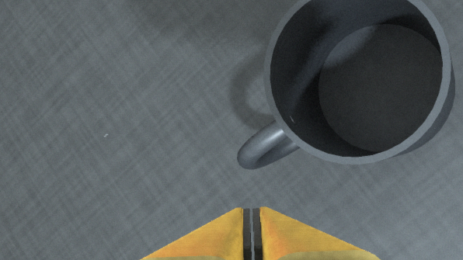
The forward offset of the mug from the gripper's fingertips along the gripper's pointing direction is 17.3 cm.
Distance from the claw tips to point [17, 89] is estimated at 30.7 cm.
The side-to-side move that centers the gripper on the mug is 6.0 cm right.
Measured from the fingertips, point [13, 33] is 32.1 cm away.
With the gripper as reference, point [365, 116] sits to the right.
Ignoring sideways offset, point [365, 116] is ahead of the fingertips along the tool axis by 16.3 cm.
